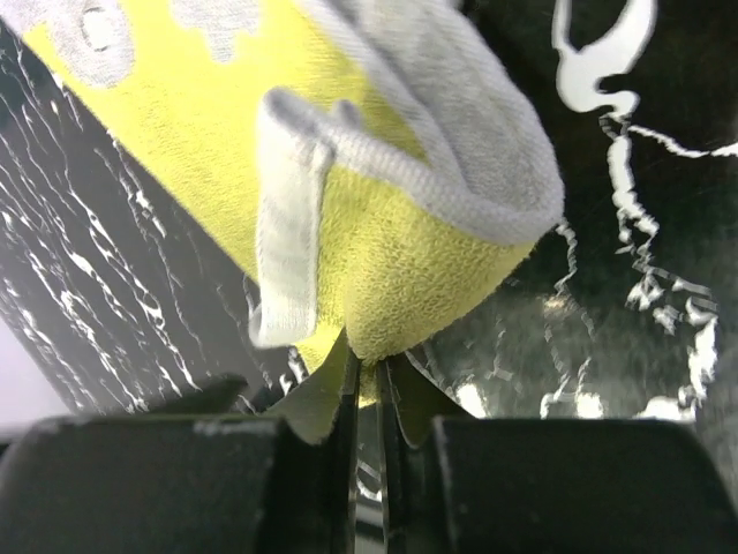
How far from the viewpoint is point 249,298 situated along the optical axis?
8.87 inches

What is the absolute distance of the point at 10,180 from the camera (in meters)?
0.32

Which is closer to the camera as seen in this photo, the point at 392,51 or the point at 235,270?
the point at 392,51

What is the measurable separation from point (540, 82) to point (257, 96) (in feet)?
0.27

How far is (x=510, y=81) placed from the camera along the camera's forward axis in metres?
0.11

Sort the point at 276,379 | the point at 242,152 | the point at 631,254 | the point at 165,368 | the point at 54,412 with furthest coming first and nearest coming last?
1. the point at 54,412
2. the point at 165,368
3. the point at 276,379
4. the point at 242,152
5. the point at 631,254

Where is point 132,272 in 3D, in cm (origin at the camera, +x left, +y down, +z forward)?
(15.4, -0.6, 28.6)

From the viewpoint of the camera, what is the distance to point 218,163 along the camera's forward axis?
16.1cm

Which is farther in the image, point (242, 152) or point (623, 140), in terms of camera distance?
point (242, 152)

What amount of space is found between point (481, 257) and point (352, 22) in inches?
2.79

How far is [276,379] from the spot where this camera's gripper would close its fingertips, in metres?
0.12

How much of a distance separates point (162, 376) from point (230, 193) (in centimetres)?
23.3

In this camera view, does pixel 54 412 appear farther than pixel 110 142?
Yes

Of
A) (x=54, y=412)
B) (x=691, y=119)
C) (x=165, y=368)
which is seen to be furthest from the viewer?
(x=54, y=412)

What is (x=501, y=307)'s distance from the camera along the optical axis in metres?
0.15

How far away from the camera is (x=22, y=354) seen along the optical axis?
1.822ft

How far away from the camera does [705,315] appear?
0.12 metres

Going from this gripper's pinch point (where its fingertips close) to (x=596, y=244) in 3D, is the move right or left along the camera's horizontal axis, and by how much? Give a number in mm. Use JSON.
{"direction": "right", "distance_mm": 62}

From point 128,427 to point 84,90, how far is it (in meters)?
0.19

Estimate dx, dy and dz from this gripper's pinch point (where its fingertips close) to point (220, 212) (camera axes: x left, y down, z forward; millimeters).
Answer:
(57, -46, 25)

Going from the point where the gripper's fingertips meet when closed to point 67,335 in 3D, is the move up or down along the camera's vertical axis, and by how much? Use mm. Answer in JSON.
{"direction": "down", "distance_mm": 32}

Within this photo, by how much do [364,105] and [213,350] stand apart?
20.3 centimetres

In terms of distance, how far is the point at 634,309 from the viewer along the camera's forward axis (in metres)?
0.12

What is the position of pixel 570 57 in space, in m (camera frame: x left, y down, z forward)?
(-0.046, -0.052, 0.104)

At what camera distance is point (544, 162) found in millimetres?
104

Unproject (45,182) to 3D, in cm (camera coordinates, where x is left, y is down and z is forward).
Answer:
(21.5, -6.5, 29.2)
